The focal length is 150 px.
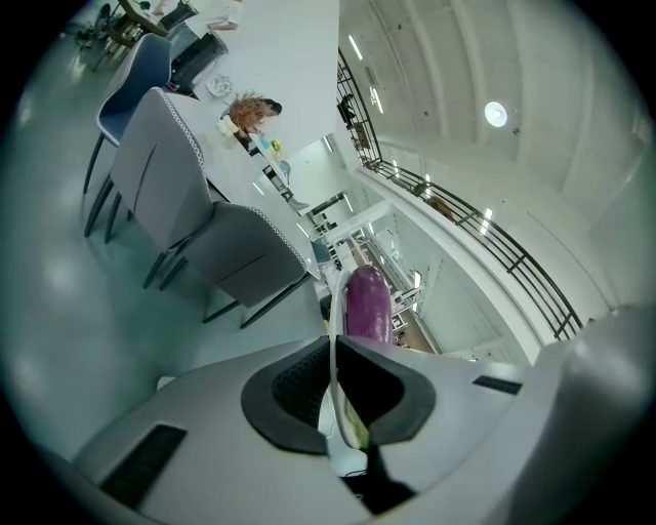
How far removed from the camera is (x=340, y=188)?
6279mm

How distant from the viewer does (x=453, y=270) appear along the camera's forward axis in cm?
246.3

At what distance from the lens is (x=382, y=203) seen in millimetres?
3556

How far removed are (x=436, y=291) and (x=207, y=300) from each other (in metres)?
5.04

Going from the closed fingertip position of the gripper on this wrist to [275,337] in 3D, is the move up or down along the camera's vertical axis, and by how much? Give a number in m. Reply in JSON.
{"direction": "down", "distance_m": 0.712}

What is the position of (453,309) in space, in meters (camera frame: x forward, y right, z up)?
(3.349, 3.223, -1.250)

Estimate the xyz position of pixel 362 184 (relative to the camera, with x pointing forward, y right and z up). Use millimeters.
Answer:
(4655, 1027, 2513)

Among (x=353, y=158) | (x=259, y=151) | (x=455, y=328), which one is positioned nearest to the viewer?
(x=259, y=151)

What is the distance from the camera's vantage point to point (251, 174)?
29.49 inches

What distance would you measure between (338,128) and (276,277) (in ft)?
17.90

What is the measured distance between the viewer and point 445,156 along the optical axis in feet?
12.97

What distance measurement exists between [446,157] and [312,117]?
4565 mm

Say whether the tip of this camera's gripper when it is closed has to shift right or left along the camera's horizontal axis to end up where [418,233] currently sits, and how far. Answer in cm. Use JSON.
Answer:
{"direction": "right", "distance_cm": 192.4}

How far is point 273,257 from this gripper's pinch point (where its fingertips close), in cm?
43.5

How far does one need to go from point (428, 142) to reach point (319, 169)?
436.2 cm

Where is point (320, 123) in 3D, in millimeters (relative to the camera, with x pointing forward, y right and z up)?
(2663, -219, 2956)

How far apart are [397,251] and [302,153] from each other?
4.84 meters

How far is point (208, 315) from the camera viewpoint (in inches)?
34.22

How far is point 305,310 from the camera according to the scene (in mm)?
2452

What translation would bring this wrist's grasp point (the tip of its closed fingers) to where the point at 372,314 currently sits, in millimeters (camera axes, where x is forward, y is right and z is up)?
(27, 31, 4)

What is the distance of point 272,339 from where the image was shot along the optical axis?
136.2 cm

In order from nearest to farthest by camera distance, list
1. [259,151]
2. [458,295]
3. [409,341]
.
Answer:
[259,151]
[458,295]
[409,341]

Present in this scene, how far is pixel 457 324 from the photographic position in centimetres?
339.7

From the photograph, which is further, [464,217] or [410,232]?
[410,232]

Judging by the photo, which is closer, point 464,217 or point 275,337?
point 275,337

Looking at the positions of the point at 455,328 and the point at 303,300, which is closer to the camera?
the point at 303,300

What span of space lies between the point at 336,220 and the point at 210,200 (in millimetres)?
6305
